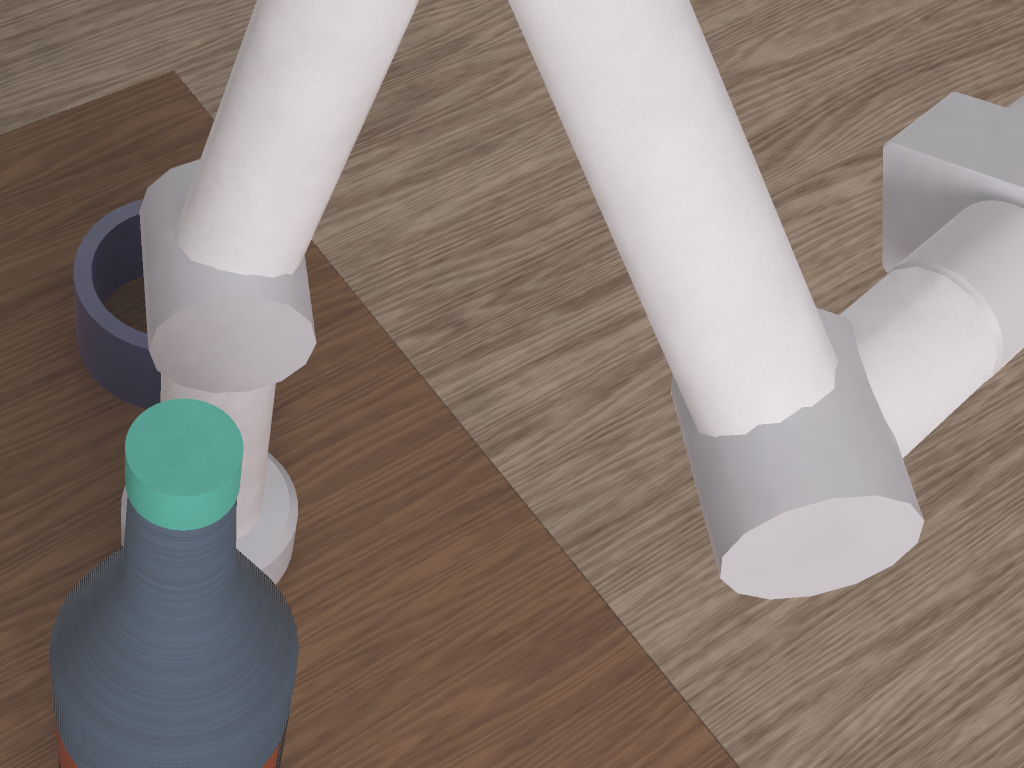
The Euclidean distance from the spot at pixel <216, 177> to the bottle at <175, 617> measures 5.9 inches.
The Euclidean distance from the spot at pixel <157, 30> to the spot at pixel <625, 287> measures 25.5 inches.
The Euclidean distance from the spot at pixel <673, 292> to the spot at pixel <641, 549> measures 52.3 inches.
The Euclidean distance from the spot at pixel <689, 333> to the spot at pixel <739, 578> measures 2.8 inches.
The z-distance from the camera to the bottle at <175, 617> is 19.1 inches.
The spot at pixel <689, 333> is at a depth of 18.2 inches.
